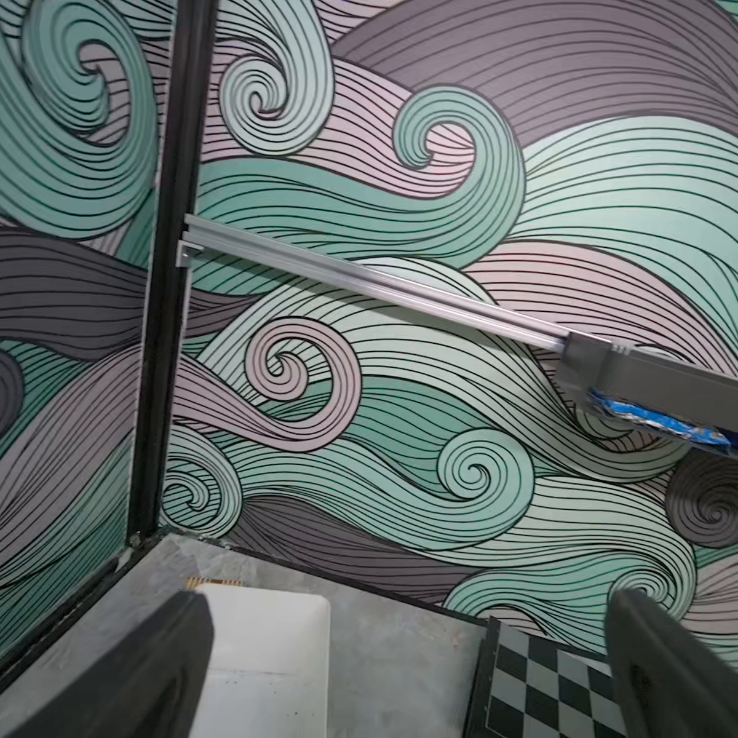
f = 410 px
Operator: How far sideways must you move the gripper to be aligned with the shallow white bin located at (264, 693), in centimetres? Use signs: + is right.
Robot: -14.1
Operator: Along the viewing direction, how far away is the shallow white bin located at (264, 693), in centimetres?
Robot: 40.8
